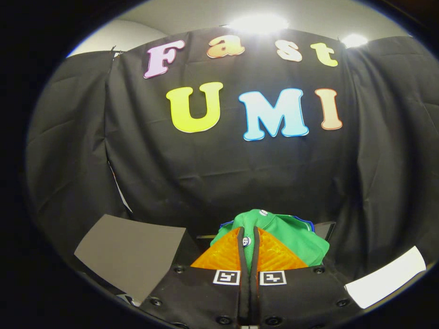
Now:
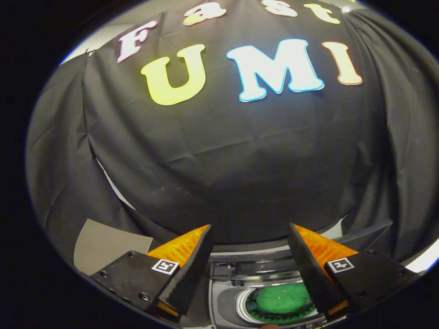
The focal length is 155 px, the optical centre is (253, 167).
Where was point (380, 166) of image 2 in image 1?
[352, 196]
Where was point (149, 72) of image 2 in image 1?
[174, 98]
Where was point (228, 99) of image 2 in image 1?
[235, 136]
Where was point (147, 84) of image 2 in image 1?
[170, 109]
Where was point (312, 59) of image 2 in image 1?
[303, 109]
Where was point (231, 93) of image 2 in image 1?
[238, 131]
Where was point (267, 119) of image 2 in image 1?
[262, 155]
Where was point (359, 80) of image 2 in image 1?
[339, 125]
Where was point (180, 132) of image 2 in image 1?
[193, 156]
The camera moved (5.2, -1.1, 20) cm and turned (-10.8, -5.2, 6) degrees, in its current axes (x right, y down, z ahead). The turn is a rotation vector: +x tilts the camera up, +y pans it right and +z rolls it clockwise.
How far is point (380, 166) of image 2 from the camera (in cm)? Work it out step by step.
In image 1: (352, 196)
Lens distortion: too large to triangulate
Estimated depth ≈ 67.9 cm
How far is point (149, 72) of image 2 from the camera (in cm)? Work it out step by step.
In image 1: (174, 98)
Lens distortion: too large to triangulate
Estimated depth ≈ 47.2 cm
